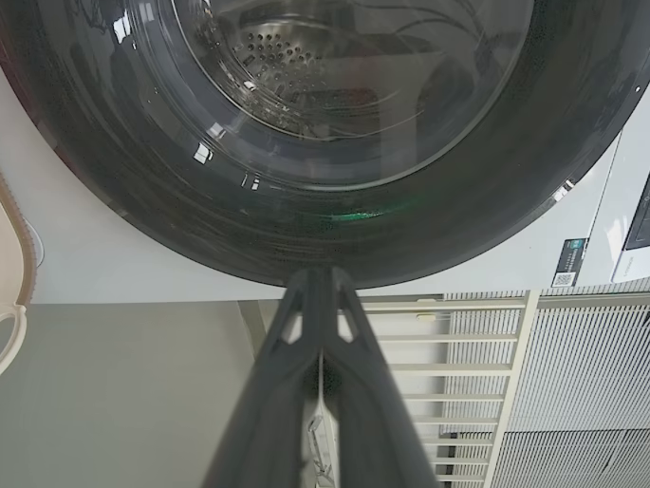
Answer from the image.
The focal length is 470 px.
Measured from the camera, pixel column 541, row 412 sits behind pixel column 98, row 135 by one hundred sixty-seven centimetres.
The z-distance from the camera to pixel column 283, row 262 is forty-four centimetres.
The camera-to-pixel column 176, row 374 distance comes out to one hundred eighteen centimetres.
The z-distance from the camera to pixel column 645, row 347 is one hundred seventy-nine centimetres.
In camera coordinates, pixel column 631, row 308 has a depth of one hundred sixty-seven centimetres.
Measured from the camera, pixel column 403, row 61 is thirty-eight centimetres away.
